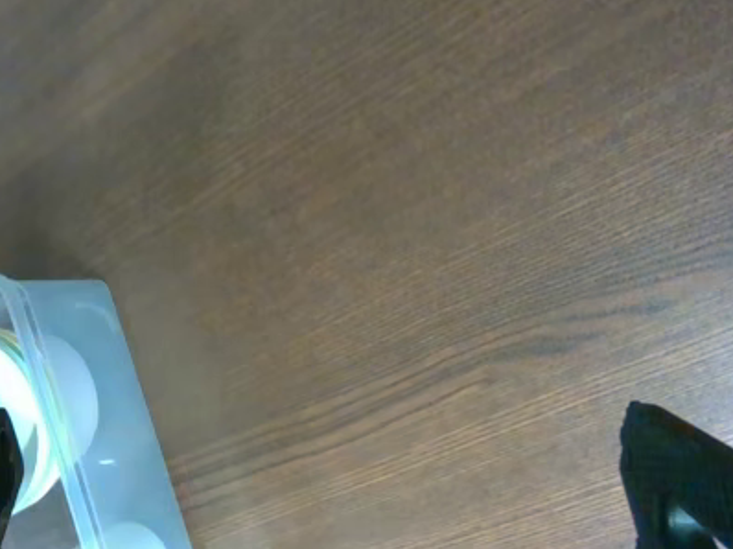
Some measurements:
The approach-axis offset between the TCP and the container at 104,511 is 15.8cm.
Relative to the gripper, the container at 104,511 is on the left.
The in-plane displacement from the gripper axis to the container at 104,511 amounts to 11.2cm left and 20.8cm down.
